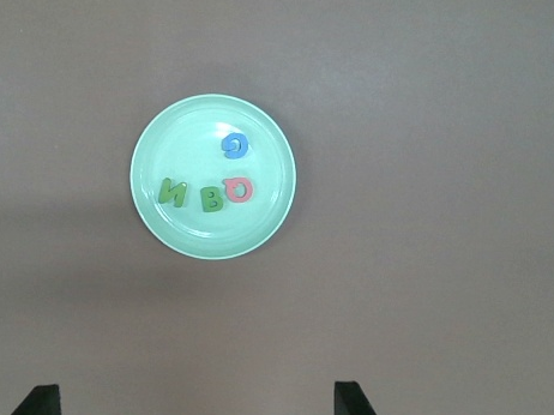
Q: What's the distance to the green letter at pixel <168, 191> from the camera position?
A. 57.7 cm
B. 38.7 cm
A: A
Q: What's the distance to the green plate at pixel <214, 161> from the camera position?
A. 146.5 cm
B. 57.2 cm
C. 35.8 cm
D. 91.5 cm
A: B
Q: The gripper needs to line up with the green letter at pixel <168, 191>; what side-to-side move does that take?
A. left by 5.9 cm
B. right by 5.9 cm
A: A
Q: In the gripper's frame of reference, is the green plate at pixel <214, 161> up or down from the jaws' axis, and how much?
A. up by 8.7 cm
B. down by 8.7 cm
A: A
